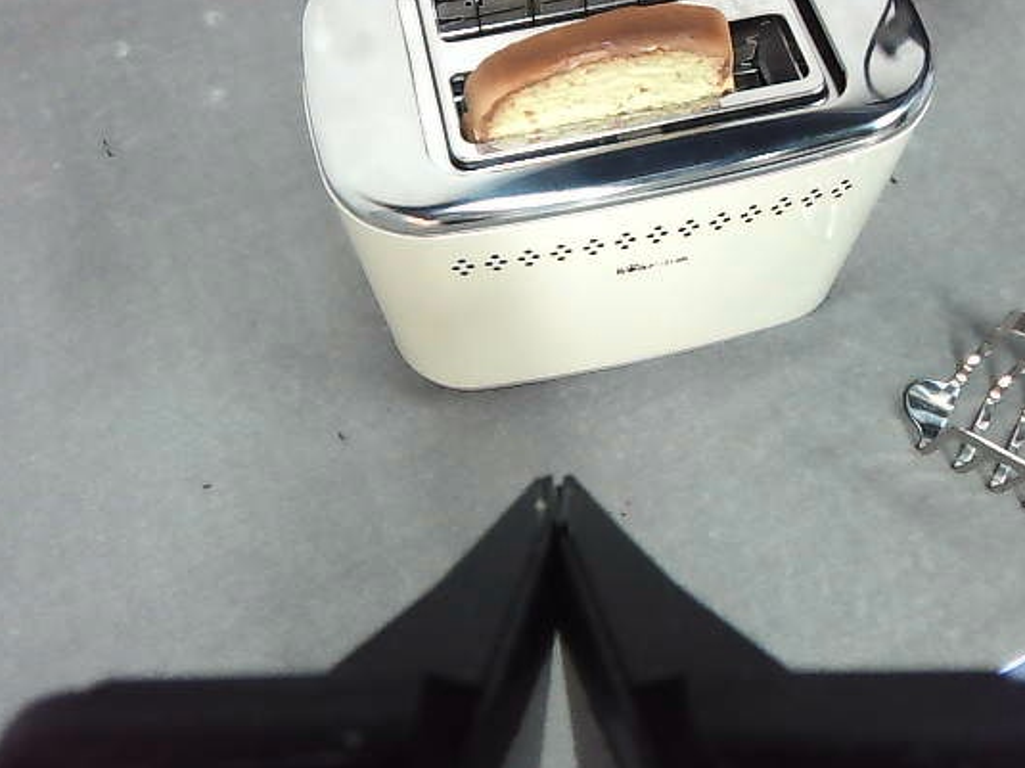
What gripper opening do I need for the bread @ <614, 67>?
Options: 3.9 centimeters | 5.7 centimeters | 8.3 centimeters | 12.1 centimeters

3.9 centimeters

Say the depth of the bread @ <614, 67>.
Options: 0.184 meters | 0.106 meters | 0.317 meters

0.317 meters

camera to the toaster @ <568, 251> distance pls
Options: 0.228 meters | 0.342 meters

0.342 meters

